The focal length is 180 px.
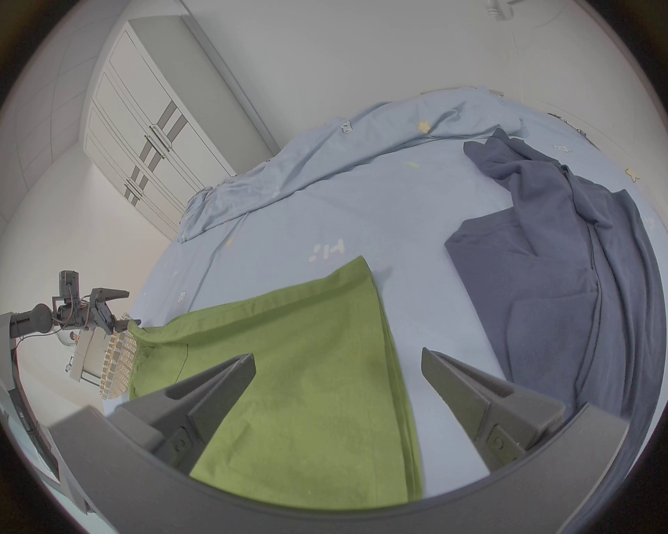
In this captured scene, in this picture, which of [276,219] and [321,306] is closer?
[321,306]

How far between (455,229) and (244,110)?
5.447 ft

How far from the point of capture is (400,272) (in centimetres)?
17.6

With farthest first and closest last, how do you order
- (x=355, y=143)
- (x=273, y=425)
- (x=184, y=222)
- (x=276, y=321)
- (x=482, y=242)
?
1. (x=184, y=222)
2. (x=355, y=143)
3. (x=276, y=321)
4. (x=482, y=242)
5. (x=273, y=425)

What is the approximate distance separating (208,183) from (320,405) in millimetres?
1469

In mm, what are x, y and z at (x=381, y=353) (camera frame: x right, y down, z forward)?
(39, 69, 133)

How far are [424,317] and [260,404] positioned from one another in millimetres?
174

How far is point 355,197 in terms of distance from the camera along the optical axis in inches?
11.50

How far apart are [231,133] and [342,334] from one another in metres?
1.419

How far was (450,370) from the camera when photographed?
6.3 centimetres

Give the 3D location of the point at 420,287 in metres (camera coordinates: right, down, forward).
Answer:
(0.082, 0.019, 0.158)

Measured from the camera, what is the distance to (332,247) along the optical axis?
240mm

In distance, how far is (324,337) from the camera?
16.3cm

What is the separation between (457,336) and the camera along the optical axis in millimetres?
120

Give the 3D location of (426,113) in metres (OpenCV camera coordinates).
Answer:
(0.217, -0.357, 0.305)

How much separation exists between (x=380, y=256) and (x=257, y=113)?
1.580 meters

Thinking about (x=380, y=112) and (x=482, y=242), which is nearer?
(x=482, y=242)

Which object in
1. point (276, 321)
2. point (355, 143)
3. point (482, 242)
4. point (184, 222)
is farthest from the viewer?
point (184, 222)

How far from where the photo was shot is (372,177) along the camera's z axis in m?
0.313

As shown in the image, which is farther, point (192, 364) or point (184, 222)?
point (184, 222)

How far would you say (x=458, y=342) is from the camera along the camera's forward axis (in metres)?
0.117

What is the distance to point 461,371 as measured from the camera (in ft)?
0.198

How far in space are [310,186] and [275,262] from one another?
0.225 metres
